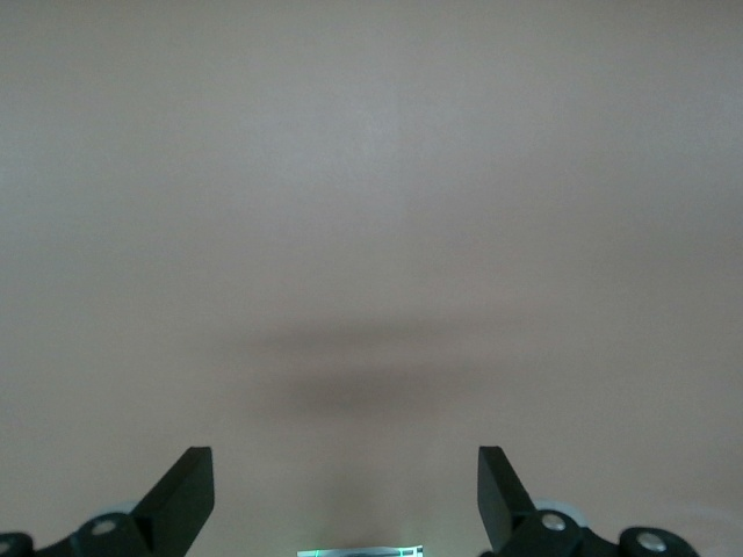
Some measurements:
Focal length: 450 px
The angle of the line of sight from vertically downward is 8 degrees.
